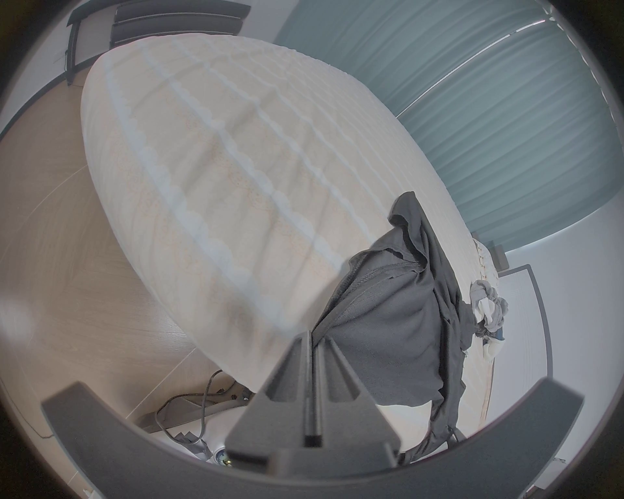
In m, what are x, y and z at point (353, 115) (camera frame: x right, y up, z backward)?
(0.111, 0.355, -0.367)

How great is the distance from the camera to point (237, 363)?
106 mm

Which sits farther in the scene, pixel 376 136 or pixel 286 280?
pixel 376 136

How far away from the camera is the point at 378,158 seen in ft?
1.096

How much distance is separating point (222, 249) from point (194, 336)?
0.069 m

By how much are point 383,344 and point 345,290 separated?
77mm

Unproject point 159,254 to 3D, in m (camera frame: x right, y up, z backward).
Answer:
(-0.106, -0.004, -0.094)

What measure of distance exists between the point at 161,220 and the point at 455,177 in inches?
72.38

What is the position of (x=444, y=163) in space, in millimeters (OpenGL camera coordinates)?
(1168, 746, -1135)

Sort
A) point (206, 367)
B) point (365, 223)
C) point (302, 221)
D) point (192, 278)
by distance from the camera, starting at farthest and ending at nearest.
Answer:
point (206, 367), point (365, 223), point (302, 221), point (192, 278)

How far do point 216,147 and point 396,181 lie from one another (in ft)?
1.190

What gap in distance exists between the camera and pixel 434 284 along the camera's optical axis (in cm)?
27.0

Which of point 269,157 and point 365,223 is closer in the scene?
point 269,157

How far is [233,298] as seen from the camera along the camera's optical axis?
111 millimetres

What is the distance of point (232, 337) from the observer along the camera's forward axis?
105 millimetres

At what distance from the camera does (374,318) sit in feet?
0.507

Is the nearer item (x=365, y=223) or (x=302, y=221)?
(x=302, y=221)

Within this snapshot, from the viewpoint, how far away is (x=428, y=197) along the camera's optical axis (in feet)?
1.587

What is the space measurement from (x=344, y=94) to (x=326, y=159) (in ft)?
1.469

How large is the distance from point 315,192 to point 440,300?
1.015 ft

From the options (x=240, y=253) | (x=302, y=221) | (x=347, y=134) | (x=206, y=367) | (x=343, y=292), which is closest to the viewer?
(x=240, y=253)

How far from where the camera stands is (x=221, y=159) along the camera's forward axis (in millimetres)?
133

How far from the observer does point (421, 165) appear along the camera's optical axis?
0.635m
